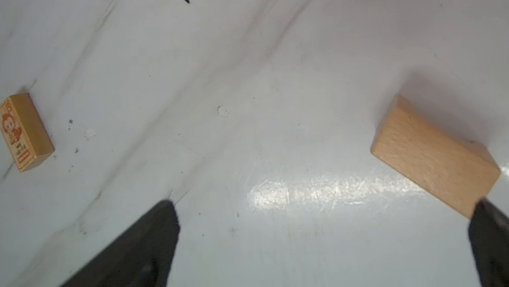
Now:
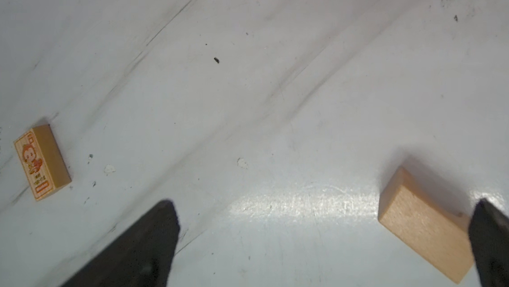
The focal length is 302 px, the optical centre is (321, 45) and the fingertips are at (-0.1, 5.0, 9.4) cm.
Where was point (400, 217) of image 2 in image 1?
[398, 148]
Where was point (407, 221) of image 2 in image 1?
[406, 151]
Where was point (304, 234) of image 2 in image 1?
[295, 182]
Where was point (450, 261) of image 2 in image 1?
[458, 189]
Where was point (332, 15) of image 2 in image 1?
out of view
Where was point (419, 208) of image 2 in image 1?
[420, 136]
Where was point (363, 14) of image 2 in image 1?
out of view
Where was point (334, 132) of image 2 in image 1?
[319, 64]
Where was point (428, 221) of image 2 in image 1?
[431, 150]
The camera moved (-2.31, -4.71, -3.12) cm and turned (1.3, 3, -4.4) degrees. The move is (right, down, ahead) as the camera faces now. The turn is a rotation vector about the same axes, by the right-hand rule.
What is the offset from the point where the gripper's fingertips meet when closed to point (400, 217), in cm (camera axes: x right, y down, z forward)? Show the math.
In image 1: (398, 148)
Lens distortion: small, but non-square pixels can throw off triangulation
Depth by eye: about 19.3 cm
Right of the camera: about 5.1 cm
Down from the camera: about 10.4 cm
From the fingertips = (right, down, depth) - fingertips = (5.1, 10.4, 19.3) - (-0.1, 5.0, 9.4) = (5.2, 5.4, 9.9) cm
Would closing now pinch that exact spot? no
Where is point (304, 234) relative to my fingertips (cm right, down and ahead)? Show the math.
In image 1: (295, 182)
Lens distortion: small, but non-square pixels can throw off triangulation
Depth by eye: about 24.0 cm
Right of the camera: about -1.4 cm
Down from the camera: about 14.1 cm
From the fingertips = (right, down, depth) - fingertips = (-1.4, 14.1, 24.0) - (-0.1, 5.0, 9.4) = (-1.3, 9.1, 14.6) cm
Would closing now pinch that exact spot? no
